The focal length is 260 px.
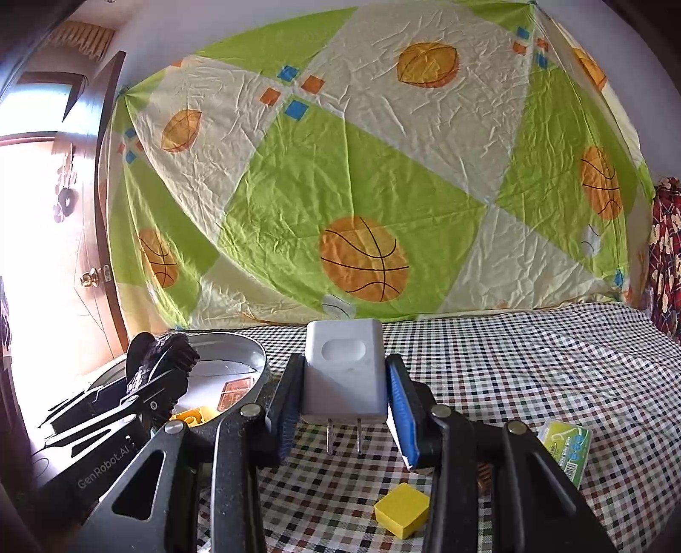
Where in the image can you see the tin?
[259, 361]

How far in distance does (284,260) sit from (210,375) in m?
0.25

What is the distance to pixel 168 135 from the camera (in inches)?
17.59

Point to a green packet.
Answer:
(566, 446)

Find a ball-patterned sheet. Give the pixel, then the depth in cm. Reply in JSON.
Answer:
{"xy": [362, 191], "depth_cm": 42.1}

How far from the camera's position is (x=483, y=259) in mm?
414

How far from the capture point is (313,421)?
0.10m

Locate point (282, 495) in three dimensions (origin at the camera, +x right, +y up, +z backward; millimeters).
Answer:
(-49, -162, -159)

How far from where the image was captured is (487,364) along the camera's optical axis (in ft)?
0.98

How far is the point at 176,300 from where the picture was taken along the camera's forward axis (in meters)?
0.55

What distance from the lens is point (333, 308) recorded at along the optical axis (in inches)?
20.19

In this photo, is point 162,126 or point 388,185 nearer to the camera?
point 388,185

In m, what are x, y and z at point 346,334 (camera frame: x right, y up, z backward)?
(0.001, -0.019, -0.118)

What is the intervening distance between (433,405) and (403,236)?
1.251 ft

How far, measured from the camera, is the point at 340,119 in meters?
0.39

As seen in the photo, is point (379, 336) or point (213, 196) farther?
point (213, 196)

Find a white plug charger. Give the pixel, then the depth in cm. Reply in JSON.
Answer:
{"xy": [343, 369], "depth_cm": 10.8}

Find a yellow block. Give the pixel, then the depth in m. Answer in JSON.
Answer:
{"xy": [402, 508], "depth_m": 0.120}

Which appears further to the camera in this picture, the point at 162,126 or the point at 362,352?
the point at 162,126

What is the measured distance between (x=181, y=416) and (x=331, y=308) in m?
0.35

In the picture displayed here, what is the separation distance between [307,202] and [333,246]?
0.09 meters

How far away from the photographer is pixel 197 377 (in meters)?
0.34
